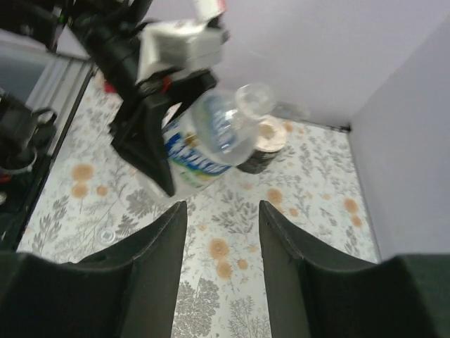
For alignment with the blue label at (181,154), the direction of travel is left.
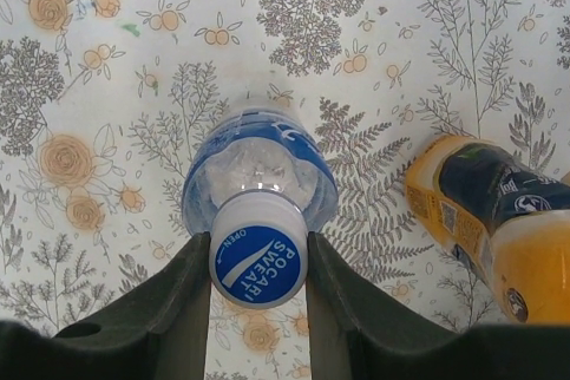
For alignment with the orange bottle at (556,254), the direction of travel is right.
